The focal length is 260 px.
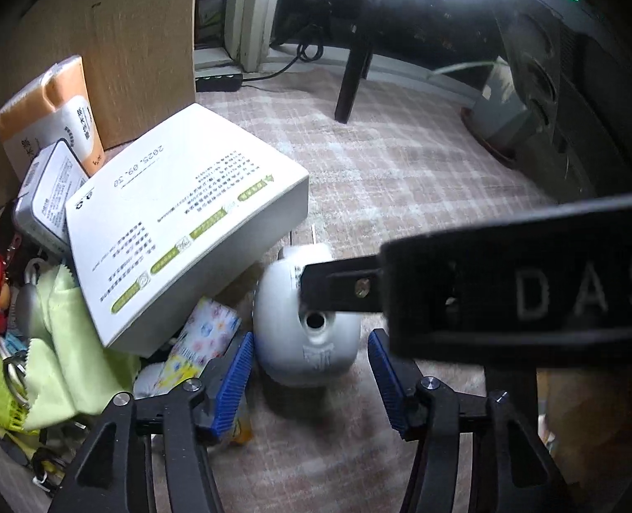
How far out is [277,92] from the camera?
262 millimetres

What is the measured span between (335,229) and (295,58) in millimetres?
288

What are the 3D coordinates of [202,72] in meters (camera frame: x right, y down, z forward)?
(-0.154, -0.257, 0.259)

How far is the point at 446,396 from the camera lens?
6.6 centimetres

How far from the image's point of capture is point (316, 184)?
0.212 meters

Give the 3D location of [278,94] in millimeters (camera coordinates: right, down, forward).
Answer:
(-44, -195, 260)

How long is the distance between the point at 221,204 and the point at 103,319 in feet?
0.255

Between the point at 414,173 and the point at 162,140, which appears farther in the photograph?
the point at 414,173

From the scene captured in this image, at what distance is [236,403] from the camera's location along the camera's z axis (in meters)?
0.083

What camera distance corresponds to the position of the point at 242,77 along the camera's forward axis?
238 mm

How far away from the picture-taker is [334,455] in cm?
13.0

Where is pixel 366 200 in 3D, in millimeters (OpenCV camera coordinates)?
(44, -49, 217)

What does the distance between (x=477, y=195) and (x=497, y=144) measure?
0.157 meters

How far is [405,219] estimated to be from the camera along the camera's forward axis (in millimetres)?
219

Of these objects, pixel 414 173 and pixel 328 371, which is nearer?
pixel 328 371

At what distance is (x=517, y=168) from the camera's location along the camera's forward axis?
13.49 inches

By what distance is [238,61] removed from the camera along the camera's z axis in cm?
26.7

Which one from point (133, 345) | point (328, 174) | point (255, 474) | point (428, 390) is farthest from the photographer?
point (328, 174)

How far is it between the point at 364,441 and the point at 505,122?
1.492ft

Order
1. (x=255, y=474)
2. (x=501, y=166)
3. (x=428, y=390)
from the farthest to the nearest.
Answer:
(x=501, y=166) > (x=255, y=474) > (x=428, y=390)

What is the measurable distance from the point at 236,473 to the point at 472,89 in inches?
28.35

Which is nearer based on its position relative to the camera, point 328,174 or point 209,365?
point 209,365

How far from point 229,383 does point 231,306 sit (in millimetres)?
81
